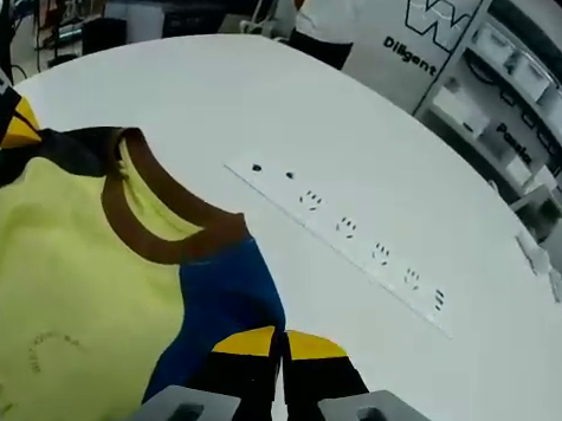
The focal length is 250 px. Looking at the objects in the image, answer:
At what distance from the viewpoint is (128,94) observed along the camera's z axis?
0.27 m

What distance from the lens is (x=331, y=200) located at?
0.25 metres

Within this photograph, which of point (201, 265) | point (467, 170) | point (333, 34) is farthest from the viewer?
point (333, 34)

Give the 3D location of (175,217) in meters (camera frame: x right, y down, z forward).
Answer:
(-0.075, 0.004, 0.168)

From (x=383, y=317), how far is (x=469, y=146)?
82.88 inches

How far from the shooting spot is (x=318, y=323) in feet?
0.53

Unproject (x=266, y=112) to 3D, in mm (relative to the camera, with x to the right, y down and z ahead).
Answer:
(-19, -135, 327)

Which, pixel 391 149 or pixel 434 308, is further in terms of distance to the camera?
pixel 391 149

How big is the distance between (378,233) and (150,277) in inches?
8.23

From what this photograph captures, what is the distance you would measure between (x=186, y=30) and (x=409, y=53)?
6.131 feet

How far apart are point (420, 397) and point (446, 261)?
0.17m

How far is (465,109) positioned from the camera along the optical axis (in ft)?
4.20

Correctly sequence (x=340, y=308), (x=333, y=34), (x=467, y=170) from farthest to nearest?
(x=333, y=34)
(x=467, y=170)
(x=340, y=308)

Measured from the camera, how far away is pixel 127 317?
4.60 inches

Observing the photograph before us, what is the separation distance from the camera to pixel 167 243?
0.507 ft

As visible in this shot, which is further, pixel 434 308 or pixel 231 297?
pixel 434 308

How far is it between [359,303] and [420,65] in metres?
2.32

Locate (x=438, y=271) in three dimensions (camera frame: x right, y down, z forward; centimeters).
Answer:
(17.9, 6.8, 23.8)

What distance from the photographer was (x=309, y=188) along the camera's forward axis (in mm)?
249

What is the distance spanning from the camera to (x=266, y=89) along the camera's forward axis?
0.39 meters

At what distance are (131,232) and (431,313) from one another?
267 millimetres

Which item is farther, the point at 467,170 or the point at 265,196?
the point at 467,170

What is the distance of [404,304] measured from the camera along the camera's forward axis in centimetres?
19.4
